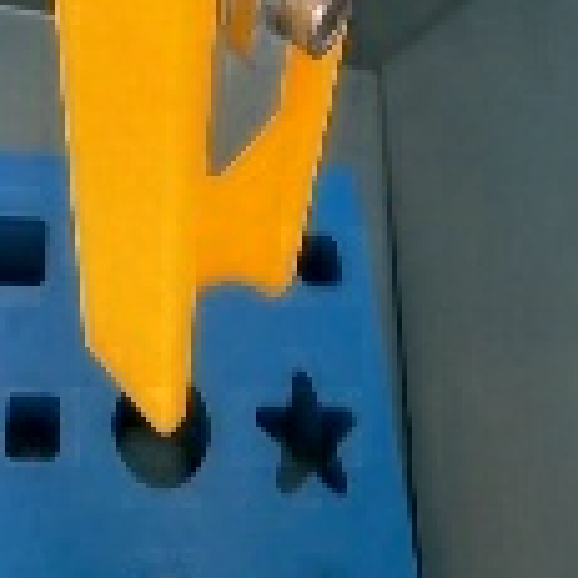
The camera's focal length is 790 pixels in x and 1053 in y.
Need depth of pixel (414, 218) from the camera. Round it.
47 cm
Pixel (535, 258) nearer to the lens than pixel (22, 454)? Return a boolean.
false
What's the camera's distance to pixel (314, 530)? Round it.
35 cm
